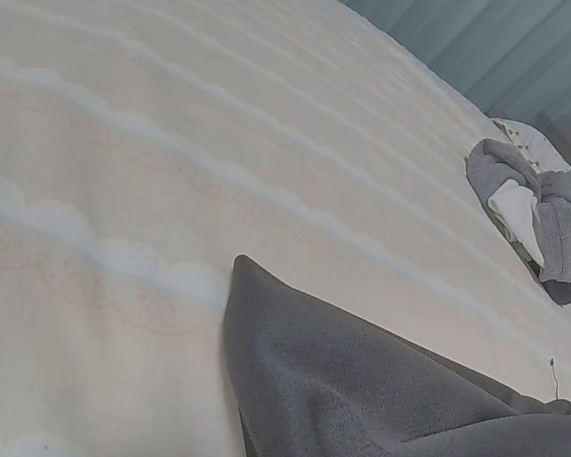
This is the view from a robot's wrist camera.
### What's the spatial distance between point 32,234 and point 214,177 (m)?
approx. 0.089 metres

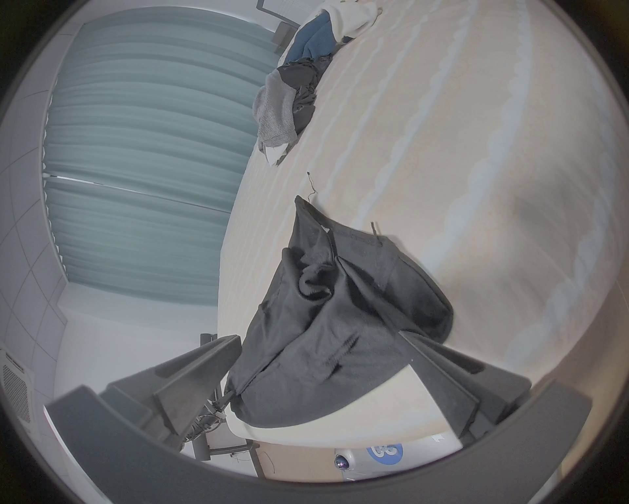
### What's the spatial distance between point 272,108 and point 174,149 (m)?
approx. 1.468 metres

